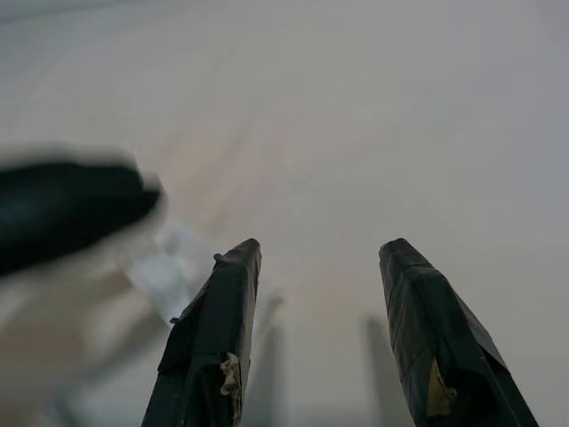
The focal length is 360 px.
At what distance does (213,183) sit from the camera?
24.5 centimetres

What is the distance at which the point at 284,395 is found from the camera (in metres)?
0.124

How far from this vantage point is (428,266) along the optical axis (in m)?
0.085

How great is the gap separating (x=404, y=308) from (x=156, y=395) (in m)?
0.054

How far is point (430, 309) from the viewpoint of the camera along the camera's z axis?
7.1cm

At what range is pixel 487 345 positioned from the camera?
69 millimetres

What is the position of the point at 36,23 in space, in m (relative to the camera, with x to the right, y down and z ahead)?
(-0.598, -0.445, 0.871)

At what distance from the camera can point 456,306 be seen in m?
0.069

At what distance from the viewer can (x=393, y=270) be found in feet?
0.311

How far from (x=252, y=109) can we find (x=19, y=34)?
863 millimetres

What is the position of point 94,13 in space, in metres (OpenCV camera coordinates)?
(-0.454, -0.464, 0.860)

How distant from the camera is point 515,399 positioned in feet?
0.211

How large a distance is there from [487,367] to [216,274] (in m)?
0.056

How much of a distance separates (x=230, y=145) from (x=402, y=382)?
0.227m

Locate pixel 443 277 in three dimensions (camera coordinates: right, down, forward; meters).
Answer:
(0.034, 0.015, 0.078)

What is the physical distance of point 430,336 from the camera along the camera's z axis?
70 mm
